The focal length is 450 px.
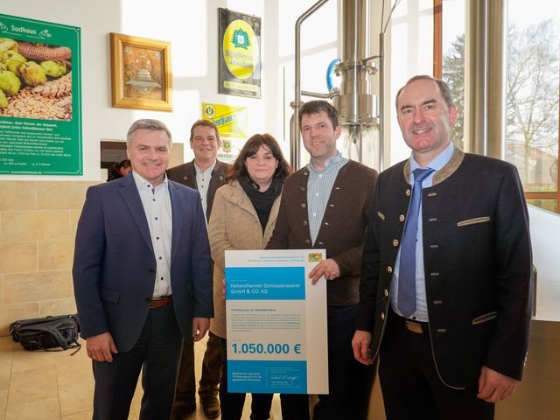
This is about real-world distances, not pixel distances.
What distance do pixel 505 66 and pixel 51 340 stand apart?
424 centimetres

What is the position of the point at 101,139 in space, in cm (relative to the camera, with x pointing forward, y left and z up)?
(496, 195, 77)

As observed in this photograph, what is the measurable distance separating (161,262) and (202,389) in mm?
1464

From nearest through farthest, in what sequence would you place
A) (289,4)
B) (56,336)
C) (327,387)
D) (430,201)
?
1. (430,201)
2. (327,387)
3. (56,336)
4. (289,4)

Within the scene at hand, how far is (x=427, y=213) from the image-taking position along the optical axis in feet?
4.62

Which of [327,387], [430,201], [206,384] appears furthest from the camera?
[206,384]

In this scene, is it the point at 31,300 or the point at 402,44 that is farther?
the point at 402,44

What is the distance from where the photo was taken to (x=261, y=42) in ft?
19.9

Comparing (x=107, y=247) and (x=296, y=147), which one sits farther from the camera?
(x=296, y=147)

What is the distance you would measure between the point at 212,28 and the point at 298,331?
4.77 m

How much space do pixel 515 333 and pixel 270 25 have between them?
570cm

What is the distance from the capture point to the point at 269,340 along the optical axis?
1.84m

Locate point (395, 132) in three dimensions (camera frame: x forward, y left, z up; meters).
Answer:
(7.16, -1.85, 1.24)

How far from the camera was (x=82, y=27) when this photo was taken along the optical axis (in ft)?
15.7

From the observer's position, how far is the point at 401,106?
1468mm

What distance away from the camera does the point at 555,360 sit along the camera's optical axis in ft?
4.87

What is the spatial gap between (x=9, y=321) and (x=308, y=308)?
13.1 ft

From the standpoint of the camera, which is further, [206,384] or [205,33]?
[205,33]

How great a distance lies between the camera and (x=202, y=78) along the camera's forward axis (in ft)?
18.2

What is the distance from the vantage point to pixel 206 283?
2019 millimetres

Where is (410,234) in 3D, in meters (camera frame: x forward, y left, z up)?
(1.47, -0.43, -0.08)

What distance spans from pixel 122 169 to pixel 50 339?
2.13 meters

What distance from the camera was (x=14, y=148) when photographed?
14.7 feet
